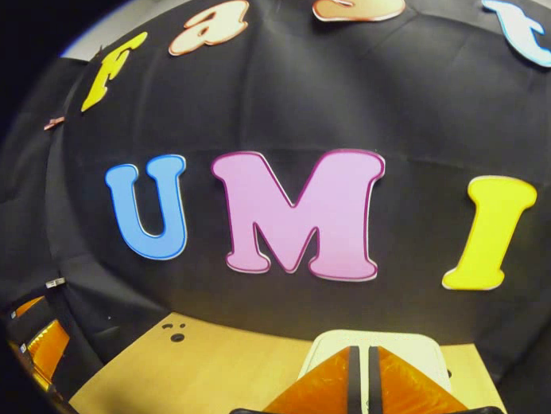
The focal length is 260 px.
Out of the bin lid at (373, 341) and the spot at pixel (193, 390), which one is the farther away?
spot at pixel (193, 390)
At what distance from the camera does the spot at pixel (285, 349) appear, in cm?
66.3
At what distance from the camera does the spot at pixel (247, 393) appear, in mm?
485
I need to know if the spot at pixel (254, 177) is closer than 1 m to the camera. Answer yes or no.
yes
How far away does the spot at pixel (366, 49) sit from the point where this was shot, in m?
0.384
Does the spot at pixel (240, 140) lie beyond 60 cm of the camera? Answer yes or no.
no
